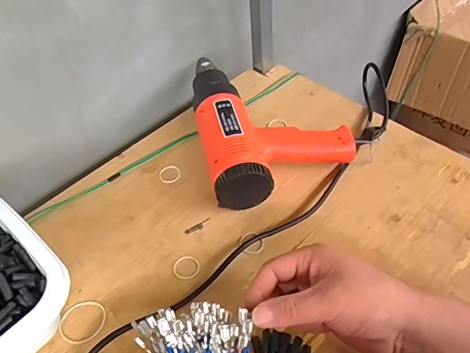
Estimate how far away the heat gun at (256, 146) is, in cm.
60.0
